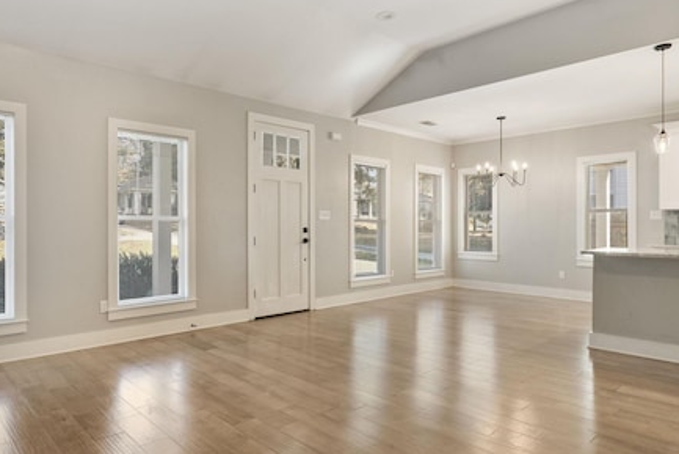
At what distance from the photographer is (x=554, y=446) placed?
8.44 feet

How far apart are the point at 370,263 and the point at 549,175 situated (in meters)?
3.43

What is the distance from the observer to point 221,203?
547 centimetres

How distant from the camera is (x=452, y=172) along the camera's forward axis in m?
9.38

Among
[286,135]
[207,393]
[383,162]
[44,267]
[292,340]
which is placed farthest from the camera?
[383,162]

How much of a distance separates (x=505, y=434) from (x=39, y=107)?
459 centimetres

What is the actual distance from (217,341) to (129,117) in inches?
101

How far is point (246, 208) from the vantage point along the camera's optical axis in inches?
225

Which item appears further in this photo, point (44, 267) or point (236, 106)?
point (236, 106)

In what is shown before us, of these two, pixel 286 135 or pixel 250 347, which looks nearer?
pixel 250 347

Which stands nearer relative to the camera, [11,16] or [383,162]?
[11,16]

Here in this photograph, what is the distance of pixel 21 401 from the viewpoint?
2915 millimetres

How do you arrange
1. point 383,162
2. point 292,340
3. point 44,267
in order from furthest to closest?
point 383,162
point 292,340
point 44,267

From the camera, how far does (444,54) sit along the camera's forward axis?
587 cm

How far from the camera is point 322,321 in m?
5.80

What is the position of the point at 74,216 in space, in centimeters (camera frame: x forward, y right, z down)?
(419, -262, -11)

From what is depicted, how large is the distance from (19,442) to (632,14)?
5868mm

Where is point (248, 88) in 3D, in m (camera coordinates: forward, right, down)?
(5.59, -1.16, -1.73)

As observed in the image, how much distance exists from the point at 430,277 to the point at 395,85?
12.6 ft

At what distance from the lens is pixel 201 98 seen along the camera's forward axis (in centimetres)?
526

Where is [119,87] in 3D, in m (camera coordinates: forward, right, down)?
(4.54, -2.32, -1.47)

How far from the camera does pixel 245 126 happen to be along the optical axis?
5719mm

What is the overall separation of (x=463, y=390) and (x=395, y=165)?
5.19 metres
